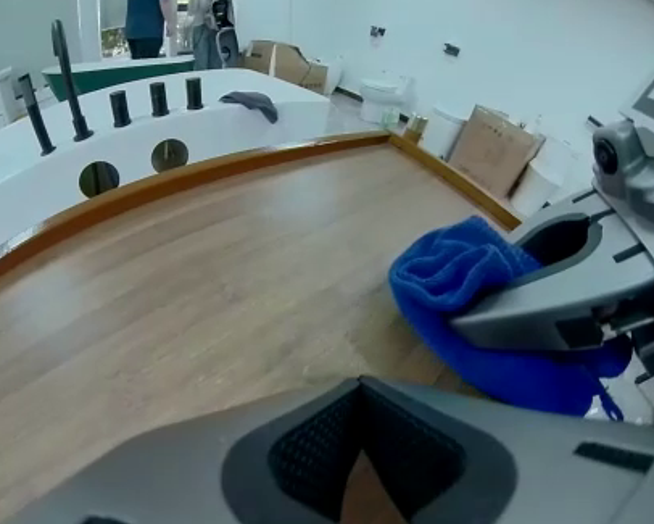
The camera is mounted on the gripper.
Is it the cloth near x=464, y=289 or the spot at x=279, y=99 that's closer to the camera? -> The cloth near x=464, y=289 is nearer.
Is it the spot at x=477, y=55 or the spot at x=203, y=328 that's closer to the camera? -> The spot at x=203, y=328 is nearer.
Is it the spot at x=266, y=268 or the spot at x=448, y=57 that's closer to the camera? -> The spot at x=266, y=268 is nearer.
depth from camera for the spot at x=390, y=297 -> Maybe 15.0 cm.
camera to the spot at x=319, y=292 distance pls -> About 14.4 cm from the camera.
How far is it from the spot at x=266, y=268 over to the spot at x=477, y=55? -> That's roughly 333.5 cm.
